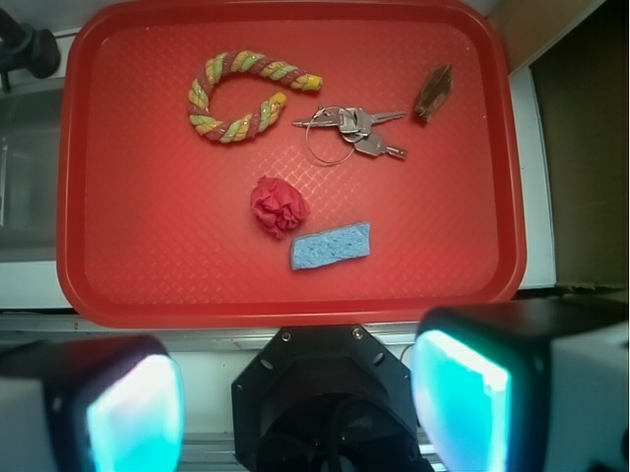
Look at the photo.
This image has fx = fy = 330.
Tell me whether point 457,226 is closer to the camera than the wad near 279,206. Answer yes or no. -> no
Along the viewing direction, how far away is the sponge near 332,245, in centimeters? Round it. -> around 27 centimeters
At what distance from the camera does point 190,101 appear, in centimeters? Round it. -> around 28 centimeters
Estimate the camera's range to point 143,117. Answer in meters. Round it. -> around 0.29 meters
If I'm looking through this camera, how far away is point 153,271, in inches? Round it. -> around 11 inches
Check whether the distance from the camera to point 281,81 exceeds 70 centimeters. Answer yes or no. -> no
